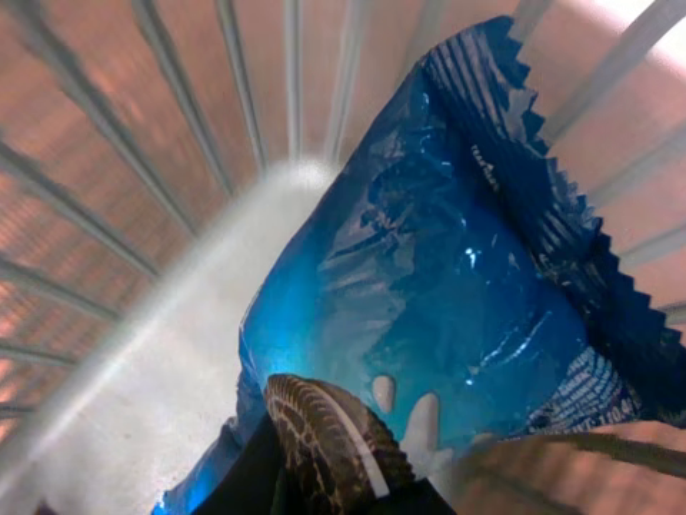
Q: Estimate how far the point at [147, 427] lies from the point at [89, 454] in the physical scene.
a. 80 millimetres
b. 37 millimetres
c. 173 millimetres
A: b
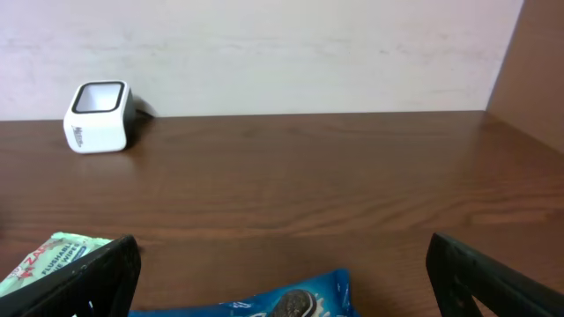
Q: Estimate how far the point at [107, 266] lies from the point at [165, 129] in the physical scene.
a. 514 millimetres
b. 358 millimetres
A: a
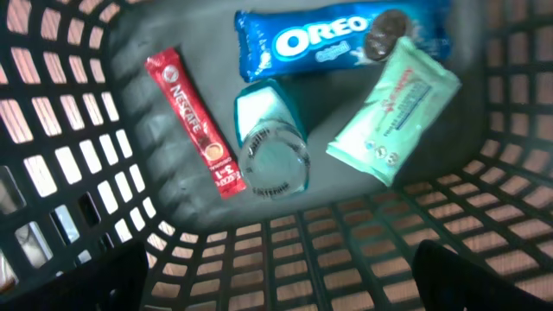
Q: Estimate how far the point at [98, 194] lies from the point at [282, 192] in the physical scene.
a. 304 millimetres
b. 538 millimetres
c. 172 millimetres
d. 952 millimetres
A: c
